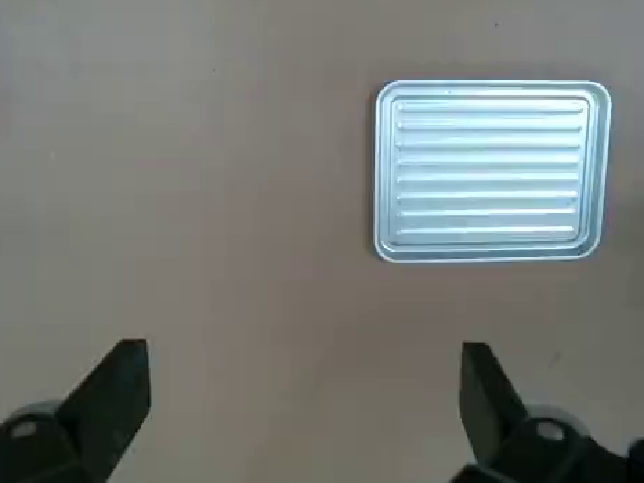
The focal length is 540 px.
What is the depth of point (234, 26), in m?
0.550
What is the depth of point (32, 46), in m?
0.540
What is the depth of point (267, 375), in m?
0.617
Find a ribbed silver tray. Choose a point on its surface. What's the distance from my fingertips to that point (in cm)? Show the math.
Where the fingertips would meet: pixel (308, 350), depth ≈ 15.6 cm
Ribbed silver tray: pixel (492, 168), depth ≈ 59.0 cm
Ahead = object depth - fingertip depth = 59.0 - 15.6 = 43.4 cm
Right of the fingertips ≈ 18.0 cm
Down from the fingertips ≈ -6.0 cm
Total distance = √(ahead² + right² + down²) = √(43.4² + 18.0² + (-6.0)²) = 47.4 cm
